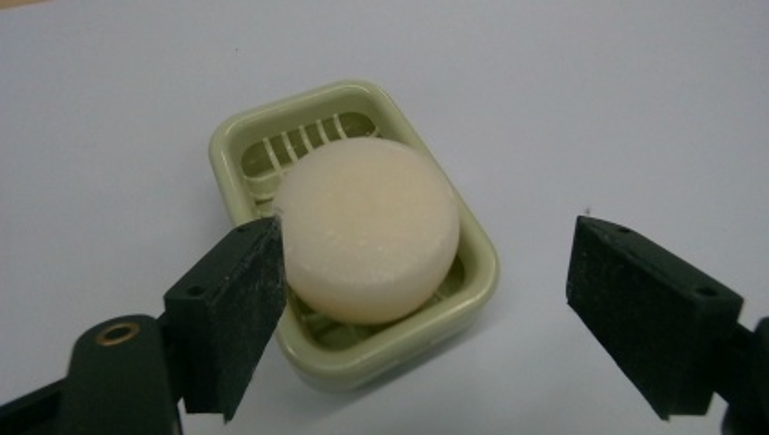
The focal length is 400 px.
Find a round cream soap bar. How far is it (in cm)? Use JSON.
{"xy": [367, 225], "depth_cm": 13.6}
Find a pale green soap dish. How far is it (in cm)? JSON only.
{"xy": [463, 225], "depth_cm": 15.2}
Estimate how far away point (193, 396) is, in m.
0.068
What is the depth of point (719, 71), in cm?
25.3
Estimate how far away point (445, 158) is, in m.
0.208
